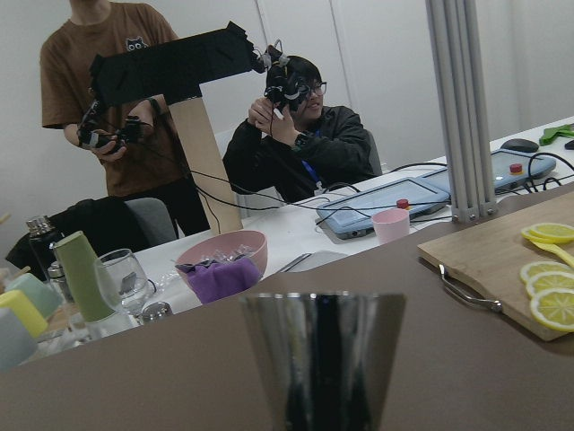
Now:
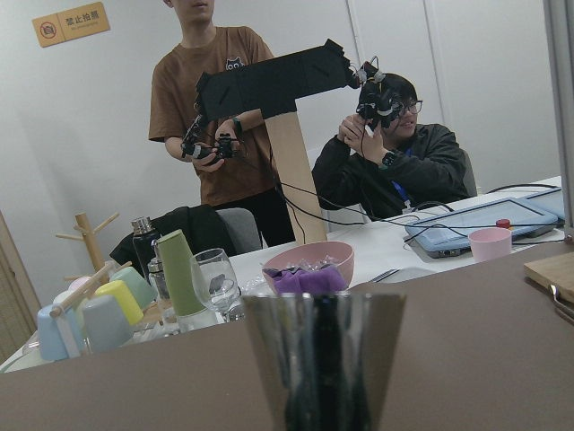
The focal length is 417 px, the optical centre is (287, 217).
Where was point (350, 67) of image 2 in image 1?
[254, 51]
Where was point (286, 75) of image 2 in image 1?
[189, 60]
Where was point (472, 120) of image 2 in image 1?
[375, 100]
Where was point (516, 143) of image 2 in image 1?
[415, 120]
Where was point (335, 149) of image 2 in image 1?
[247, 133]
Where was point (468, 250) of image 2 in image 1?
[373, 230]
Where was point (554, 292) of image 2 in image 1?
[442, 271]
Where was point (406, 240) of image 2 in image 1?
[318, 222]
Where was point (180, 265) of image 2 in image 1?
[84, 269]
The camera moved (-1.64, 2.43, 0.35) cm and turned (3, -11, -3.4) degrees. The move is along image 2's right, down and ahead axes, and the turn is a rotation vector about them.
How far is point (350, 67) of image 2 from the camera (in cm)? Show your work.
Same point in image 1: (254, 51)
Lens distortion: small
Corrected for the turn = (254, 51) rotated by (-3, 11, 3.4) degrees = (343, 76)
Disparity in y = 76 - 67 = 9 px, too small to triangulate
Depth ≈ 116.3 cm
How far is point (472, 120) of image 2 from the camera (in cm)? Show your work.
Same point in image 1: (375, 100)
Lens distortion: small
Corrected for the turn = (375, 100) rotated by (-3, 11, 3.4) degrees = (468, 125)
Disparity in y = 125 - 120 = 5 px, too small to triangulate
Depth ≈ 250.3 cm
